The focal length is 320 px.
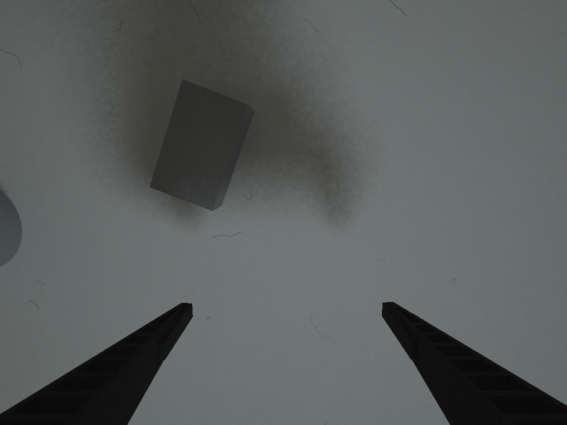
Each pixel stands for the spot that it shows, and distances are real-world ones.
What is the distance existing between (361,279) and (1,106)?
0.255 meters

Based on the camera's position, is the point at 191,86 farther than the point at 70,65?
No

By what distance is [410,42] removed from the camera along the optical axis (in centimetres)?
18.5

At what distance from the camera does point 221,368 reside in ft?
0.735

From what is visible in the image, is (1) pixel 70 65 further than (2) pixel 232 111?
Yes

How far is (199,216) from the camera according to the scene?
20.7 cm

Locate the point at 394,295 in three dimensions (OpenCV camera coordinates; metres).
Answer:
(0.073, 0.055, 0.210)

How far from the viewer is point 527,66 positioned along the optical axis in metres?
0.184

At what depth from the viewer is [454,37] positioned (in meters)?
0.183

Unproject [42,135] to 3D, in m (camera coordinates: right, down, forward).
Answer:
(-0.154, -0.049, 0.203)

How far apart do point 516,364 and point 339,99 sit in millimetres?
211

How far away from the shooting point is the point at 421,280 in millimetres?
207

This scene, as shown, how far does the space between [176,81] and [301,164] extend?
0.300ft

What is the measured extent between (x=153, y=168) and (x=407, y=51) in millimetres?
170

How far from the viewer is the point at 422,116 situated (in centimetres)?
19.1

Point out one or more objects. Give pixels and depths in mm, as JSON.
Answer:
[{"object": "block", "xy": [201, 146], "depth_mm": 177}]

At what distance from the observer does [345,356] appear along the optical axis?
218mm

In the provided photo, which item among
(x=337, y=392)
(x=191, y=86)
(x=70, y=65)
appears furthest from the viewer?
(x=337, y=392)
